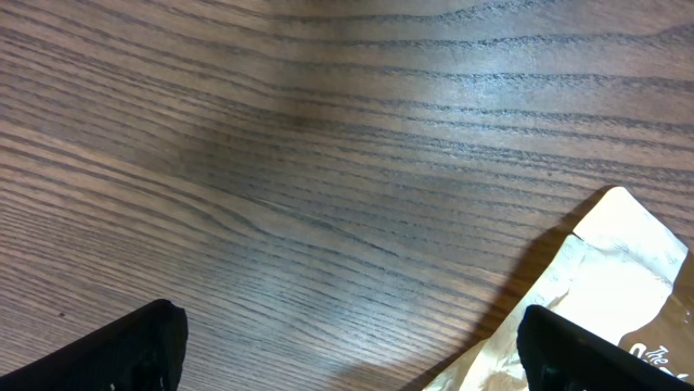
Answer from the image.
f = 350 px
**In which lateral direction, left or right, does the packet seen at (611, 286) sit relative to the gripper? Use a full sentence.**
Relative to the end effector, the packet seen at (611, 286) falls on the right.

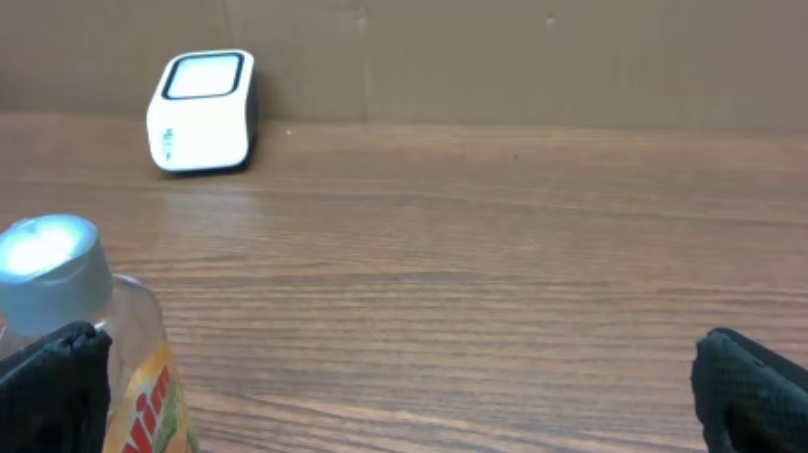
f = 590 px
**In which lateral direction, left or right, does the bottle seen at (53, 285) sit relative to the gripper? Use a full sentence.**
Relative to the end effector, the bottle seen at (53, 285) falls on the left.

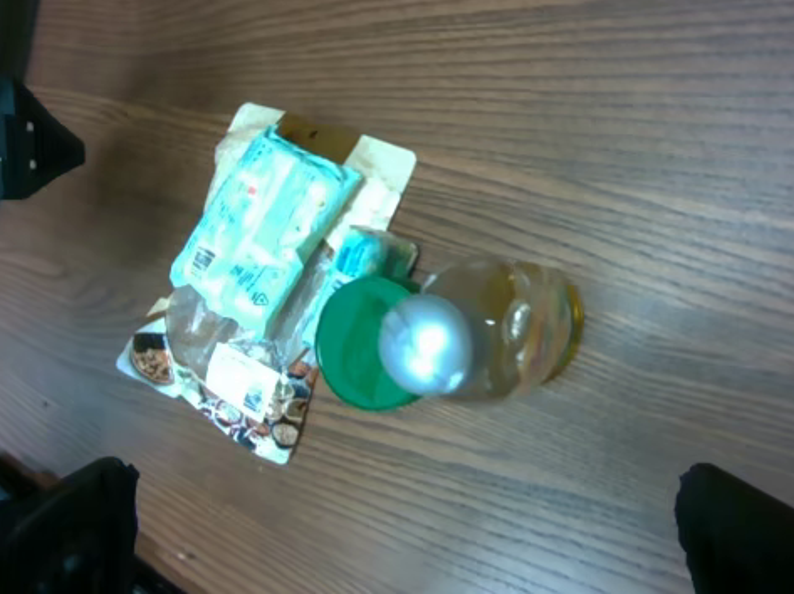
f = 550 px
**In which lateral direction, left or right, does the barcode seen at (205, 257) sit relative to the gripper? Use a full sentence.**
Relative to the end effector, the barcode seen at (205, 257) falls on the left.

